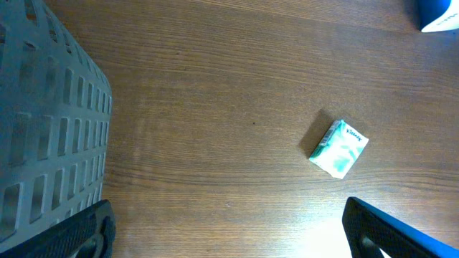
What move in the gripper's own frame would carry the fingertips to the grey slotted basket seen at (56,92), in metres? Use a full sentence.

Your fingertips get to the grey slotted basket if you move the hand 0.112 meters left, 0.029 meters up and 0.073 meters forward.

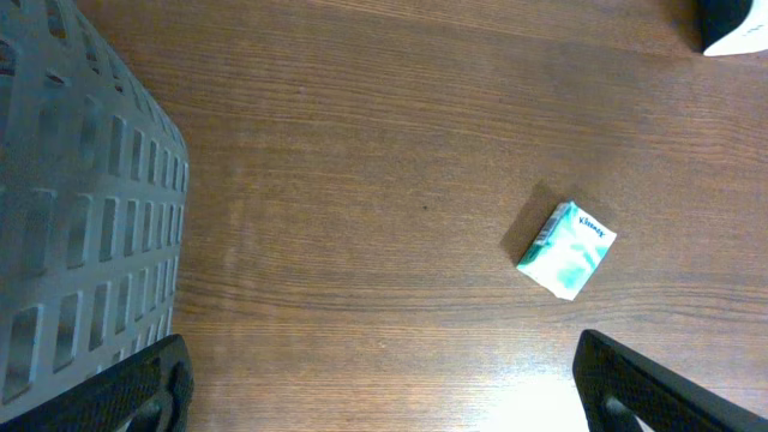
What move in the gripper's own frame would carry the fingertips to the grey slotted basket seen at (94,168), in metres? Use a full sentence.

Your fingertips get to the grey slotted basket if you move the hand 0.112 meters left, 0.023 meters up and 0.072 meters forward.

